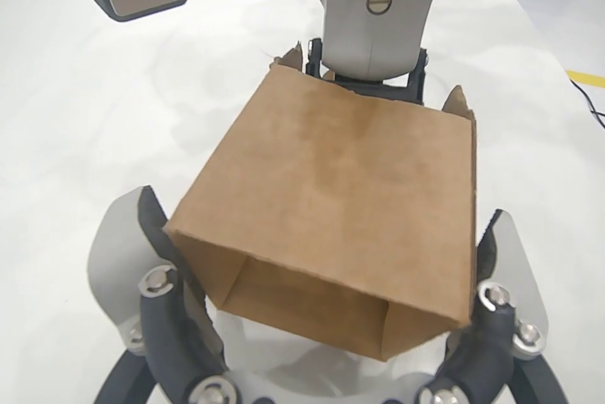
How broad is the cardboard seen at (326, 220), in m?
Roughly 0.079 meters
